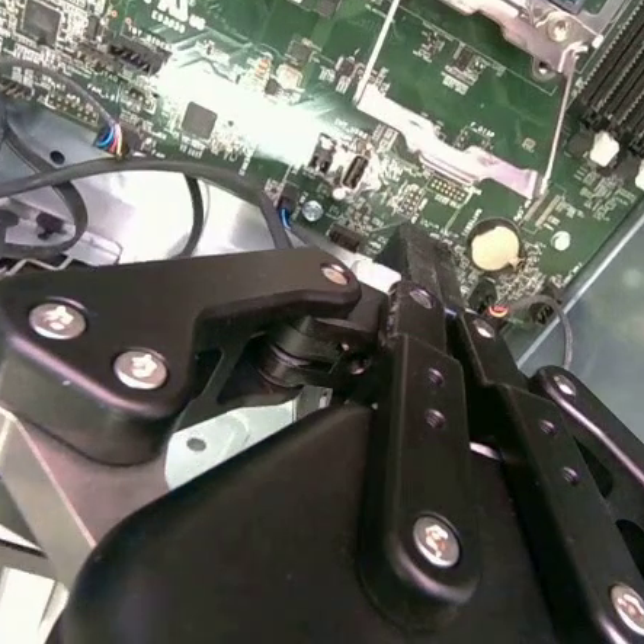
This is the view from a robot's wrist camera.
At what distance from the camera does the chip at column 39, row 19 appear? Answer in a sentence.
The chip at column 39, row 19 sits 19.3 cm from the camera.
